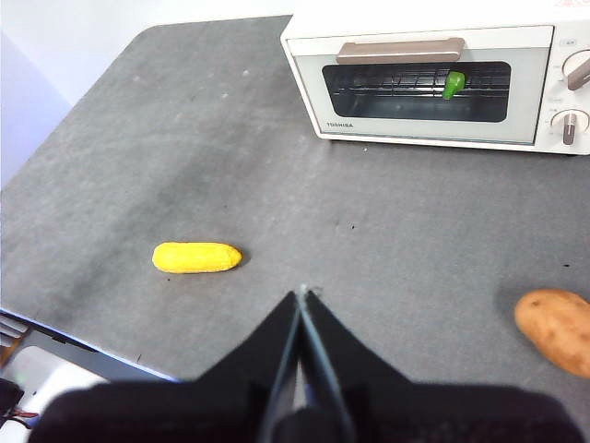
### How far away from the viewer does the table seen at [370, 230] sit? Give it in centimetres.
54.8 centimetres, roughly.

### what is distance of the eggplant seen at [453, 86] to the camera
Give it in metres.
The camera is 0.482 metres from the eggplant seen at [453, 86].

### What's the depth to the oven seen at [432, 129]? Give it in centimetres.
The oven seen at [432, 129] sits about 54.8 centimetres away.

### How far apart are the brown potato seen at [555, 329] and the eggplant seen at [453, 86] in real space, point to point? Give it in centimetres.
Best guess: 27.9 centimetres.

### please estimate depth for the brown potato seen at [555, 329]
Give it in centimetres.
The depth is 37.2 centimetres.

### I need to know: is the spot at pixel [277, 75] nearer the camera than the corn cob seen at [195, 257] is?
no

